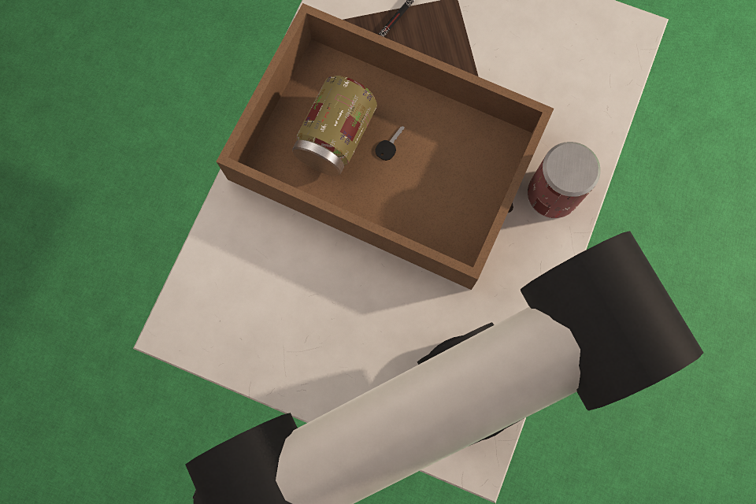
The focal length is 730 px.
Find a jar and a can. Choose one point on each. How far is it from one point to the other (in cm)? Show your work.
Jar: pixel (335, 125), depth ~ 98.0 cm
Can: pixel (563, 179), depth ~ 93.1 cm
Difference in the image plane ~ 30.3 cm
Depth difference = 98.0 - 93.1 = 4.9 cm
Straight-line distance = sqrt(difference in the image plane**2 + depth difference**2) = sqrt(30.3**2 + 4.9**2) = 30.7 cm
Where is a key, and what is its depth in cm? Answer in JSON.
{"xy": [387, 146], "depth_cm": 105.3}
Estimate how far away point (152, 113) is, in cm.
198.3
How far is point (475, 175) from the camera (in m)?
1.05
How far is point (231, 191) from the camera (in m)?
1.05
